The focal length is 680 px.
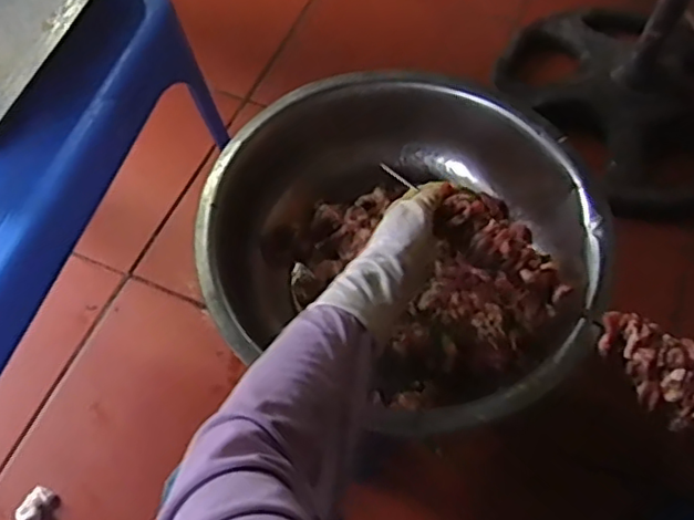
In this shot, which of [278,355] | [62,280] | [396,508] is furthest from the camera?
[62,280]

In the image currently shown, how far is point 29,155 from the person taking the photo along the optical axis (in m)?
0.571

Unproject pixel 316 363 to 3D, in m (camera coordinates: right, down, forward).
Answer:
(-0.022, 0.072, 0.471)

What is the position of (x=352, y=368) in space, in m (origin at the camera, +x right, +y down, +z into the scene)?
(0.004, 0.080, 0.500)

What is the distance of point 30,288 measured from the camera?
1.826ft

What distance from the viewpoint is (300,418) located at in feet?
1.429

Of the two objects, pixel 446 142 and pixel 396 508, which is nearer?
pixel 446 142

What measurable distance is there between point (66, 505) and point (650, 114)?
1118 mm

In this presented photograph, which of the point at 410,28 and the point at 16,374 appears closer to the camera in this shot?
the point at 16,374

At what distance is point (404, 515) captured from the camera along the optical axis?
917 millimetres

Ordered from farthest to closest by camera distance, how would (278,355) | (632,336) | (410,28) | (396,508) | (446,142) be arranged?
(410,28)
(396,508)
(446,142)
(632,336)
(278,355)

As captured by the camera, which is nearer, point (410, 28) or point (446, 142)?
point (446, 142)

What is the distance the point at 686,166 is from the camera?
3.865 feet

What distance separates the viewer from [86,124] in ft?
1.978

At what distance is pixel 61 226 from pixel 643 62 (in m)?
1.012

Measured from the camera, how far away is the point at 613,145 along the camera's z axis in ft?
3.959

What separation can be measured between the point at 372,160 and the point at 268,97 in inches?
19.45

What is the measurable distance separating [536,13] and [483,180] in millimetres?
1062

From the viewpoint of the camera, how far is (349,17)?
140.9 centimetres

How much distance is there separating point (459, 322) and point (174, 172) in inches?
23.13

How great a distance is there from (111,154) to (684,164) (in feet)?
3.202

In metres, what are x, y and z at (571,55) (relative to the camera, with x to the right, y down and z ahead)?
(0.422, -0.384, 1.279)

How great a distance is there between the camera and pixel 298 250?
0.800 metres
